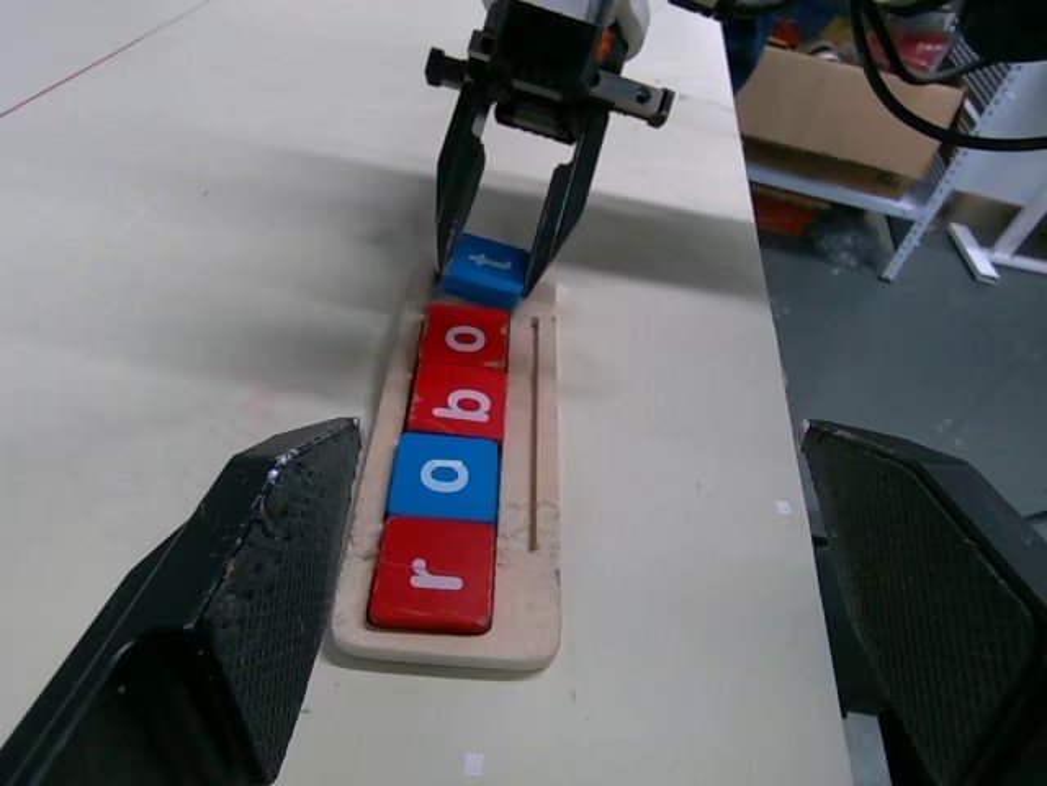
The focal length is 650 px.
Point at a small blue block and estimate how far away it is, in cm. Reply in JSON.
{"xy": [445, 475], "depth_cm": 19.6}
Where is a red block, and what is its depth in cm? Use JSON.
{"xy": [434, 577], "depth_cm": 17.3}
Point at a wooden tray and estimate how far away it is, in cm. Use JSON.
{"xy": [521, 639], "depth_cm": 17.0}
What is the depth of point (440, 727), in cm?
15.7
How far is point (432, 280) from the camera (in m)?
0.267
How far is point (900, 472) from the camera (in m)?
0.078
